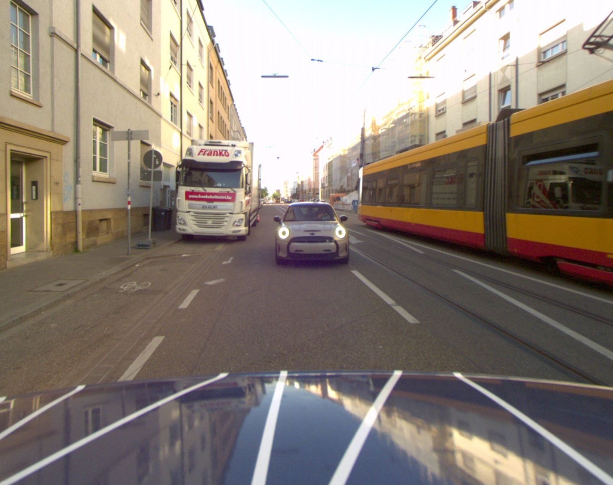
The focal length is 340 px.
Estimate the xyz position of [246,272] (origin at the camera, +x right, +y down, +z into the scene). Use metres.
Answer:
(-1.44, 0.65, 7.88)

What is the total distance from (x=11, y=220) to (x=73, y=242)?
5.88 feet

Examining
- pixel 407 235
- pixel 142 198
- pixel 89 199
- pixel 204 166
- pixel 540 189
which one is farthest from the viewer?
pixel 407 235

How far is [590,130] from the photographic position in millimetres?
5560

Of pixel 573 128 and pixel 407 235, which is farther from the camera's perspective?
pixel 407 235

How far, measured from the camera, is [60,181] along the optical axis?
7961 millimetres

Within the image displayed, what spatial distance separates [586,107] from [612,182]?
3.04 m

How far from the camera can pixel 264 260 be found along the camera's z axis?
30.4 ft

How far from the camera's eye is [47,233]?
24.9 feet

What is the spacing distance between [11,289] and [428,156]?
1093 centimetres

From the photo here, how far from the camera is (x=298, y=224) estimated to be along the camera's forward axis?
956cm

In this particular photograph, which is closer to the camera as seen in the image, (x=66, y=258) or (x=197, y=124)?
(x=66, y=258)

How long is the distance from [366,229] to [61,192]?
1378 centimetres

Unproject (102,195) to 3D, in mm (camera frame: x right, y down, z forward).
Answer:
(-6444, -1466, 10085)

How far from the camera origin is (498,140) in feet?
24.7

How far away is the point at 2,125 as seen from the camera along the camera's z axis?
5988mm

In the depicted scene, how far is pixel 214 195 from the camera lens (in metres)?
11.2

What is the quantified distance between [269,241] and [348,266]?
564 cm

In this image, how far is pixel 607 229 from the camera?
5.35 metres

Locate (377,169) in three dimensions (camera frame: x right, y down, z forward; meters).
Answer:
(3.26, -3.45, 15.72)

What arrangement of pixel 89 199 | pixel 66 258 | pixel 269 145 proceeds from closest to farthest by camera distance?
pixel 66 258 → pixel 89 199 → pixel 269 145

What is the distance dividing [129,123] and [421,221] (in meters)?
11.0

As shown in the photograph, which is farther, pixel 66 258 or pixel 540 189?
pixel 66 258
